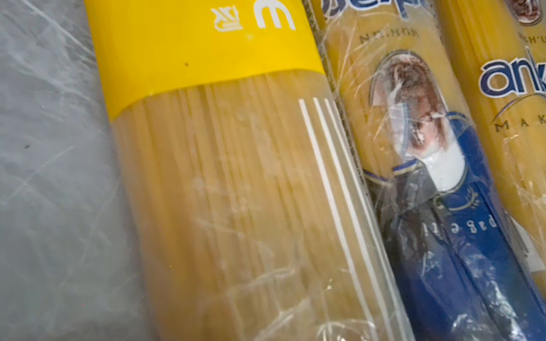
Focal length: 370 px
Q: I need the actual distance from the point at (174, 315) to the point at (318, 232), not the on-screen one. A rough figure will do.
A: 48mm.
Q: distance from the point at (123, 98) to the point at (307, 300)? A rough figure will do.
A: 81mm.
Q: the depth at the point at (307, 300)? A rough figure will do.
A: 109mm.
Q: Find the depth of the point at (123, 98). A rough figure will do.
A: 123mm.
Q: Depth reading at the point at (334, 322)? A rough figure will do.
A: 109mm.
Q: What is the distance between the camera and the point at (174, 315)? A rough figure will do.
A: 112mm.
